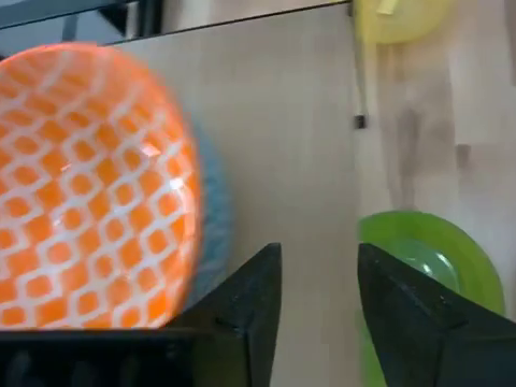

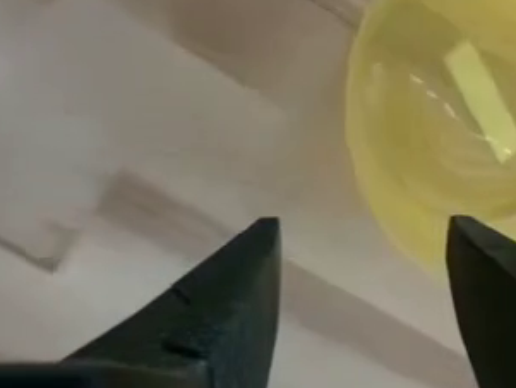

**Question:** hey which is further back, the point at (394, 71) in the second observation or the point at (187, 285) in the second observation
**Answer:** The point at (394, 71) in the second observation

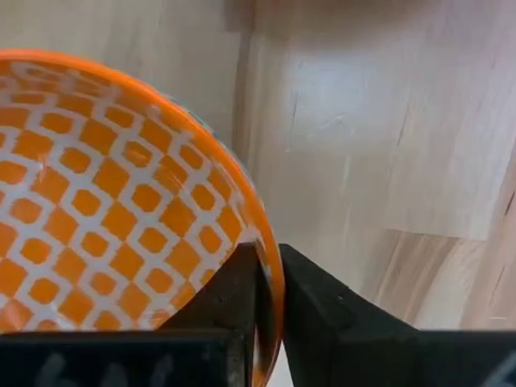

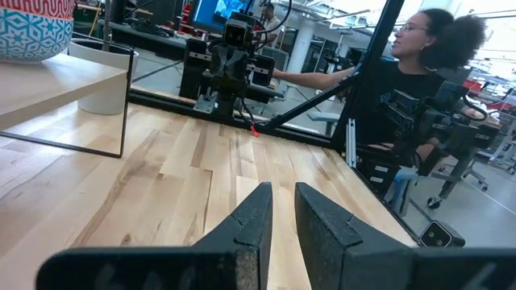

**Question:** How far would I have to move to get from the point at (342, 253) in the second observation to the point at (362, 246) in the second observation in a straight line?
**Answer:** Approximately 0.3 inches

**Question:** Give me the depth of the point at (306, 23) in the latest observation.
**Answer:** Approximately 170.6 inches

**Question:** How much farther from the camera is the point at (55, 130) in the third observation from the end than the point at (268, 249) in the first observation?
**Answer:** 3.5 inches

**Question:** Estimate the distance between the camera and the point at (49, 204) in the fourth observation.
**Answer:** Approximately 12.4 inches

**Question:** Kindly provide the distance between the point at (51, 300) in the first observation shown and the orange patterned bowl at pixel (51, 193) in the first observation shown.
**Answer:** Approximately 1.6 inches

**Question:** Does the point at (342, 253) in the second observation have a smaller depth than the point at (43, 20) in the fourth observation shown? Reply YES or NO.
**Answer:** YES

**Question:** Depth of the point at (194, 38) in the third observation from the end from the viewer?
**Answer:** Approximately 7.2 inches

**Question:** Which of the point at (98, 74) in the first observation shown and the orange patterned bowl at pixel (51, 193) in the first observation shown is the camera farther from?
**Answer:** The orange patterned bowl at pixel (51, 193) in the first observation shown

